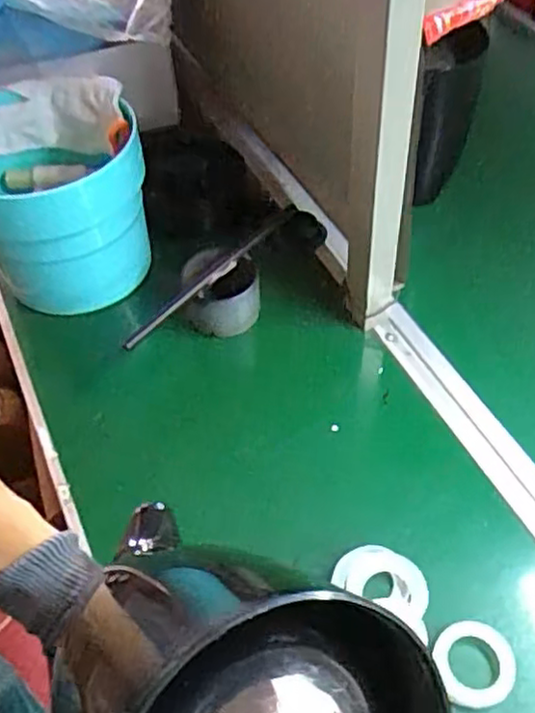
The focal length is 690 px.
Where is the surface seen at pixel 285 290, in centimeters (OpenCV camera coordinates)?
(2.0, -6.8, 72.5)

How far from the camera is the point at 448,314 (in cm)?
97.9

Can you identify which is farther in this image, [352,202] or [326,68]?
[352,202]

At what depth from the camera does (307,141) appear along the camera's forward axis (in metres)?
1.120

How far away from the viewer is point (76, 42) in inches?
30.26

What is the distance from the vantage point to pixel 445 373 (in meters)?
0.657

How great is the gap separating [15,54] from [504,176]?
23.55 inches

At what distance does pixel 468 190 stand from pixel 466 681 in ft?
2.068

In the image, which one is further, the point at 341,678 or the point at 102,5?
the point at 102,5

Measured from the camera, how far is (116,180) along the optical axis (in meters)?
0.669

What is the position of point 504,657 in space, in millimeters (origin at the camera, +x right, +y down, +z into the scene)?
(170, 216, 480)

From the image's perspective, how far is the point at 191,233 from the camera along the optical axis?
0.885 metres

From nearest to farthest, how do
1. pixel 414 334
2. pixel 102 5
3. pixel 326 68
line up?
pixel 414 334, pixel 102 5, pixel 326 68

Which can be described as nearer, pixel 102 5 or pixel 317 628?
pixel 317 628

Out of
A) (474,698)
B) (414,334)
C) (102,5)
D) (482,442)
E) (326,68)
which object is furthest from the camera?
(326,68)

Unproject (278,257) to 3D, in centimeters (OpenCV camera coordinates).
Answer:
(1.2, -10.5, 74.3)

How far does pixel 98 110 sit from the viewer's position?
715 mm

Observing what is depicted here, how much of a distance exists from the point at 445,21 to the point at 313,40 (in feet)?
1.267

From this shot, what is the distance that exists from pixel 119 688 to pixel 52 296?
488 mm

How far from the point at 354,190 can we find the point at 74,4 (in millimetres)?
547

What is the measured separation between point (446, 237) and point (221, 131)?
1.070 ft

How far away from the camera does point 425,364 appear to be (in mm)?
672

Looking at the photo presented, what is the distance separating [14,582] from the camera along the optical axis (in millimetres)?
393
